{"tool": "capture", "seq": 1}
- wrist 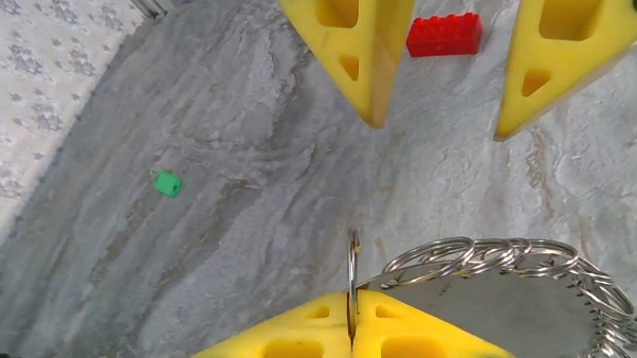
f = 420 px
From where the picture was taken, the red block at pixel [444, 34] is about 37.2 cm away.
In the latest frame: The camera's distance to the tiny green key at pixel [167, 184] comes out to 44.6 cm.
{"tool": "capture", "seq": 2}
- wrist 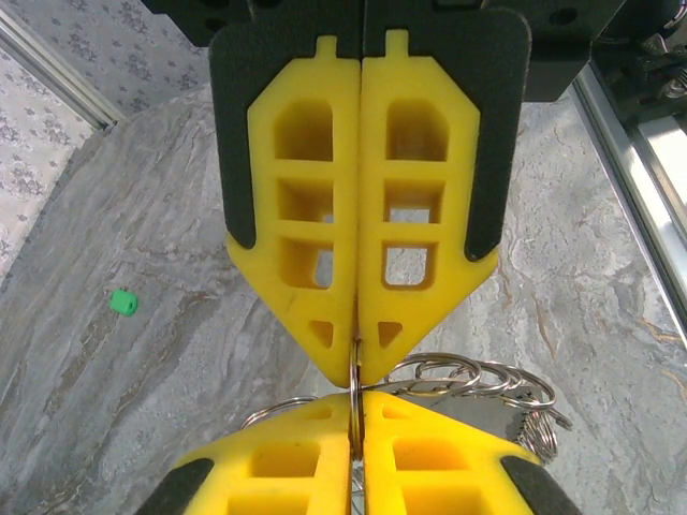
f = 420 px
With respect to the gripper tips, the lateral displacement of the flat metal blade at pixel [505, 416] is 8.4 cm to the right.
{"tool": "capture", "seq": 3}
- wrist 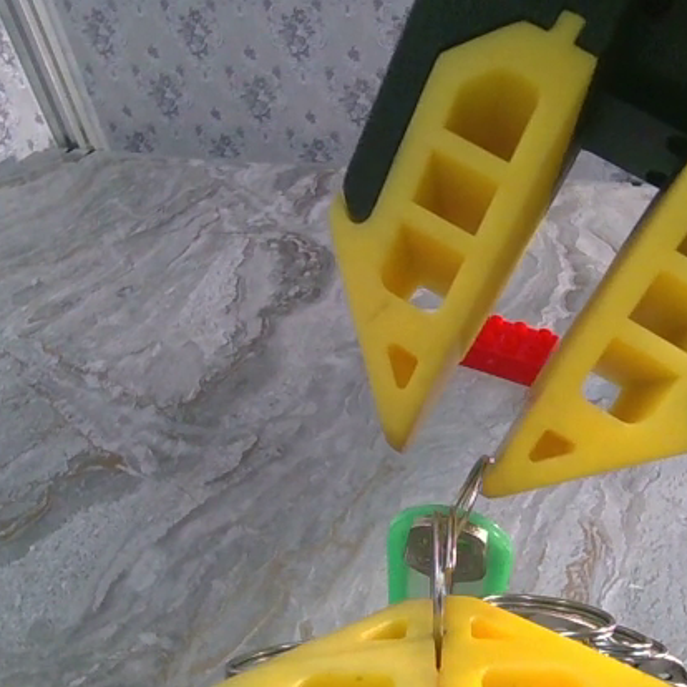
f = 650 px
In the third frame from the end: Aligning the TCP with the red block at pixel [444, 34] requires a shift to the right.
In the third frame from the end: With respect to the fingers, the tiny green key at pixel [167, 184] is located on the left.
